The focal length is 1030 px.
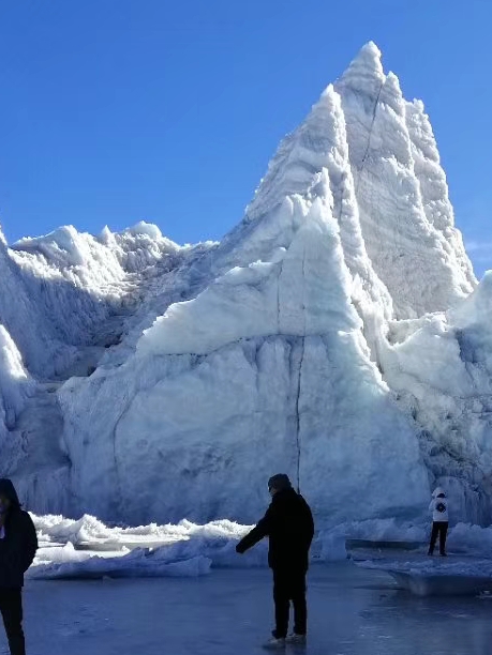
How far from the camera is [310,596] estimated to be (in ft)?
38.1

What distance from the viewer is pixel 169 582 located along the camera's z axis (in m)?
13.7

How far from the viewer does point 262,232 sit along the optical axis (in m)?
31.4

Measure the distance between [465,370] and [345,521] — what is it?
464cm

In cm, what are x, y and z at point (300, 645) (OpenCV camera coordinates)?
(42, 247, 778)

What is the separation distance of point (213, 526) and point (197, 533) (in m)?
0.73

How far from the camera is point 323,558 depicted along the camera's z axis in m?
17.6

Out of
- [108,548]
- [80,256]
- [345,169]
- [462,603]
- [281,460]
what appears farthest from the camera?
[80,256]

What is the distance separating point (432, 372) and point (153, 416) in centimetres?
689

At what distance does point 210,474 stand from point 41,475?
216 inches

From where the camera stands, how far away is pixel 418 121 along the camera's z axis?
41333 mm

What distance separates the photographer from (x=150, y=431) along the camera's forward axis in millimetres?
25252

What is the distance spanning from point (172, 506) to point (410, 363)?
22.6ft

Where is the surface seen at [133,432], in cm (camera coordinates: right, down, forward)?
(-274, 261, 2540)

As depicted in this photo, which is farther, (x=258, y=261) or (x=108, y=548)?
(x=258, y=261)

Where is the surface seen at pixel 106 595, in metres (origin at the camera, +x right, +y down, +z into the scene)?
(-1.63, 3.15, 12.00)

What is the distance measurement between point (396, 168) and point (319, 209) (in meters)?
11.8

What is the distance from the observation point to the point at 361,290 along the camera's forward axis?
93.3ft

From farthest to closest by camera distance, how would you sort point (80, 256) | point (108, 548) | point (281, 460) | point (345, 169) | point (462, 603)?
point (80, 256)
point (345, 169)
point (281, 460)
point (108, 548)
point (462, 603)

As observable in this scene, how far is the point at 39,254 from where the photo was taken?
4275 centimetres

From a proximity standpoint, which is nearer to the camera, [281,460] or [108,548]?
[108,548]

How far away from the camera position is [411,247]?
37373mm

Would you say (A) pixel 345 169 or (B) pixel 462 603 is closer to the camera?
(B) pixel 462 603
